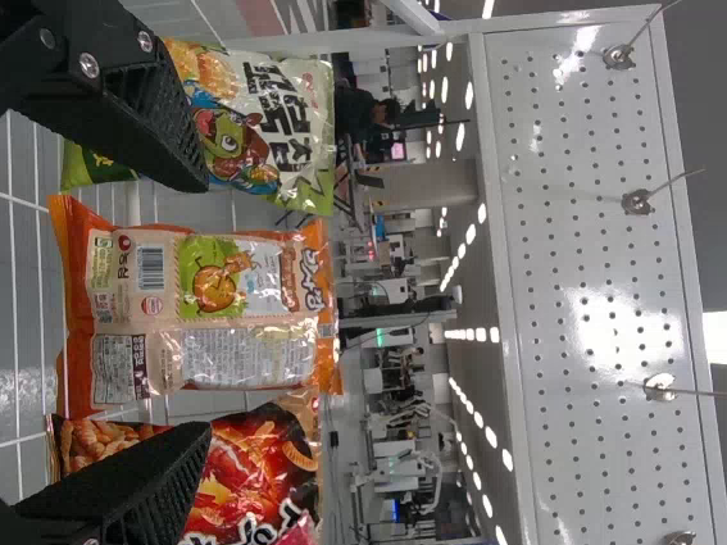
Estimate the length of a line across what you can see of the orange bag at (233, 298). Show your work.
Physical size ≈ 21.2 cm
Edge pixels: (67, 306), (332, 294)
Size in pixels = √((332 - 67)² + (306 - 294)²) = 265 px
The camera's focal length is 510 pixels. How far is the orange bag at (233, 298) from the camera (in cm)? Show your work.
Depth = focal length × physical size / size in pixels = 510 × 21.2 / 265 = 40.8 cm
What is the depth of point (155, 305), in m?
0.377
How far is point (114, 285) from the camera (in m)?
0.370
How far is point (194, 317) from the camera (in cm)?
39.4
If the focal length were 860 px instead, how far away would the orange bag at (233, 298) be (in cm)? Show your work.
Depth = focal length × physical size / size in pixels = 860 × 21.2 / 265 = 68.8 cm
